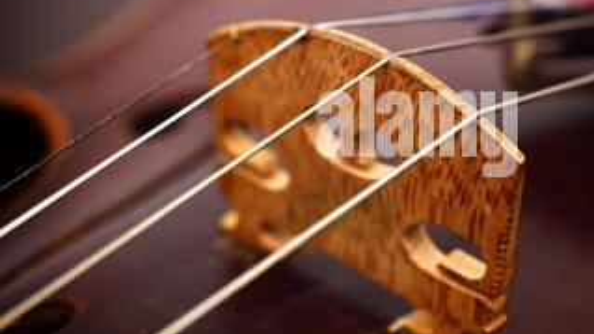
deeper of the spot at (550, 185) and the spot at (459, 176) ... the spot at (550, 185)
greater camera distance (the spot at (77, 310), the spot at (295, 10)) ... the spot at (295, 10)
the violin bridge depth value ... 12.5 centimetres
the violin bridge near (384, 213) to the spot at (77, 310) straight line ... 3.7 centimetres
